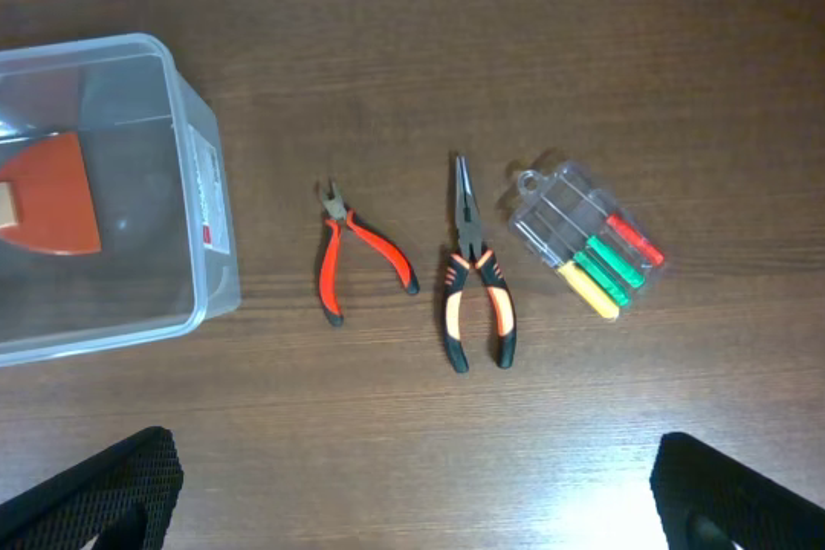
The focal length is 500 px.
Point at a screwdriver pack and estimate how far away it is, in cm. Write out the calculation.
Pixel: (570, 222)
Edge pixels: (522, 173), (642, 292)
Apparent size = √((642 − 522)² + (292 − 173)²) = 169 px
Physical size ≈ 13.5 cm
Depth = focal length × physical size / apparent size = 500 × 13.5 / 169 = 39.9 cm
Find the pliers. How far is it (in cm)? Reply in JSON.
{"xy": [333, 203], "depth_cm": 39.1}
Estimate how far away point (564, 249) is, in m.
0.392
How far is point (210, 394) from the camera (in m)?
0.394
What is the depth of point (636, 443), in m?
0.394
